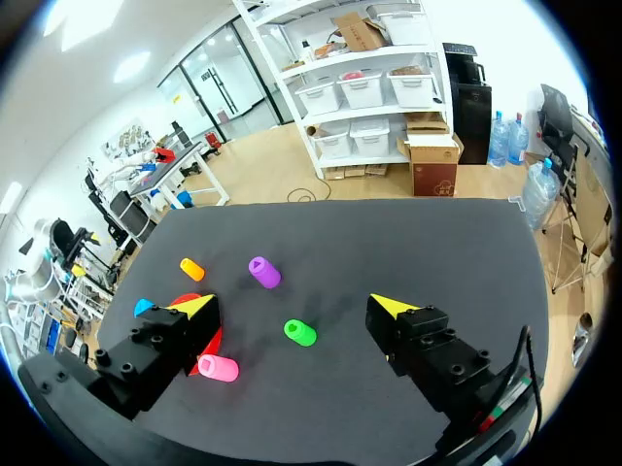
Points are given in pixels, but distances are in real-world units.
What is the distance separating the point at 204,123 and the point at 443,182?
4161 millimetres

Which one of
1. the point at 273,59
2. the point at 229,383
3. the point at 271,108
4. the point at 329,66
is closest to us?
the point at 229,383

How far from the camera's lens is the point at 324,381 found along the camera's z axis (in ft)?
0.693

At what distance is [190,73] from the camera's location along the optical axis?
8.729 feet

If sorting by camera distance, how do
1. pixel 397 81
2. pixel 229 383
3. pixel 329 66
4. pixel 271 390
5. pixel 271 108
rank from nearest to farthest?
pixel 271 390, pixel 229 383, pixel 397 81, pixel 329 66, pixel 271 108

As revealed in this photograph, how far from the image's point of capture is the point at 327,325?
0.266 m

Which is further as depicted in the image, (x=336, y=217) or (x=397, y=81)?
(x=397, y=81)

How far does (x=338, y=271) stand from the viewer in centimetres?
32.0

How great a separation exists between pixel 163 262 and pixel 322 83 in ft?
5.312

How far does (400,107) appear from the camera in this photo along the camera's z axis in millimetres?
1100

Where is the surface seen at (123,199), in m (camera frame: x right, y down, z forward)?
(-1.985, -0.309, 1.681)

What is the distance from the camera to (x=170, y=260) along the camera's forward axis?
523 millimetres

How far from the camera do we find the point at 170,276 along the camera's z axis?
0.474 m

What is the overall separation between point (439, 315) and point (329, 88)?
5.240ft

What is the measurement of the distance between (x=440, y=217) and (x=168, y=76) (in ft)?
15.494

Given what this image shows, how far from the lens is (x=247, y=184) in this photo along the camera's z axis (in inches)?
87.49

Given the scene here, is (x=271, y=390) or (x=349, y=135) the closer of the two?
(x=271, y=390)

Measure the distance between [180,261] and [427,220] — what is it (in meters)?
0.598

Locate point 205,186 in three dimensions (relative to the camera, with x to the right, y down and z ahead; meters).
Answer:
(-1.299, -0.554, 2.607)

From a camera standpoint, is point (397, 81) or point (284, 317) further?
point (397, 81)

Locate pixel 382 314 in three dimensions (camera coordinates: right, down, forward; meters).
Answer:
(0.039, 0.041, 0.086)

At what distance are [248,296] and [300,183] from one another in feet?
5.261

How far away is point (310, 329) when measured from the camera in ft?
0.809
